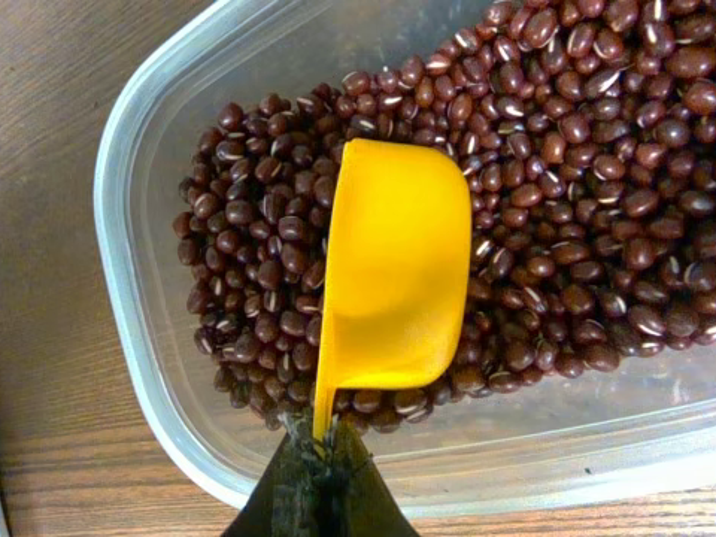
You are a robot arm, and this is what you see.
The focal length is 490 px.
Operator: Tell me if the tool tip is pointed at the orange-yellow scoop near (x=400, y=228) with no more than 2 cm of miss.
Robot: No
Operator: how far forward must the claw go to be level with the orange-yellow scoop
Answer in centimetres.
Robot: 2.5 cm
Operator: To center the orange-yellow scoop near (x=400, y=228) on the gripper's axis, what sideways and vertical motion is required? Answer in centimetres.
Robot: Right 1.5 cm, up 3.6 cm
